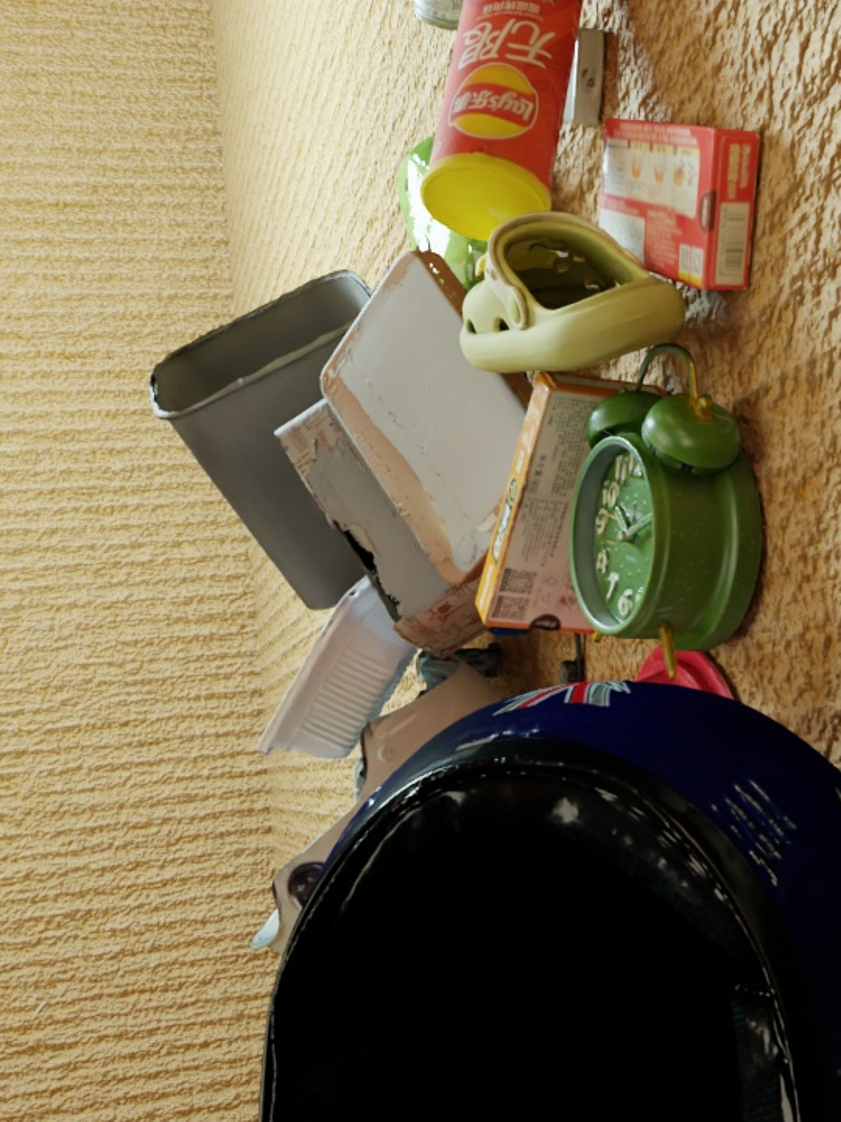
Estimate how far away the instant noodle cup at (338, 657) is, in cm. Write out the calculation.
Edge pixels: (368, 578), (263, 753)
Actual span ≈ 15.1 cm
Span in the image = √((368 − 263)² + (753 − 578)²) = 204 px
Focal length ≈ 1430 px
Depth = focal length × actual span / span in the image = 1430 × 15.1 / 204 = 105.8 cm
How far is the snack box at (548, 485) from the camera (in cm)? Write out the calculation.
Edge pixels: (571, 374), (531, 628)
Actual span ≈ 14.6 cm
Span in the image = √((571 − 531)² + (628 − 374)²) = 257 px
Depth = focal length × actual span / span in the image = 1430 × 14.6 / 257 = 81.2 cm
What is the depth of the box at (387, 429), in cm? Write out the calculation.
Edge pixels: (410, 252), (446, 654)
Actual span ≈ 26.6 cm
Span in the image = √((446 − 410)² + (654 − 252)²) = 404 px
Depth = focal length × actual span / span in the image = 1430 × 26.6 / 404 = 94.2 cm
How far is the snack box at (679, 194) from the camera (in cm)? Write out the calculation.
Edge pixels: (682, 124), (682, 284)
Actual span ≈ 8.3 cm
Span in the image = 284 − 124 = 160 px
Depth = focal length × actual span / span in the image = 1430 × 8.3 / 160 = 74.2 cm
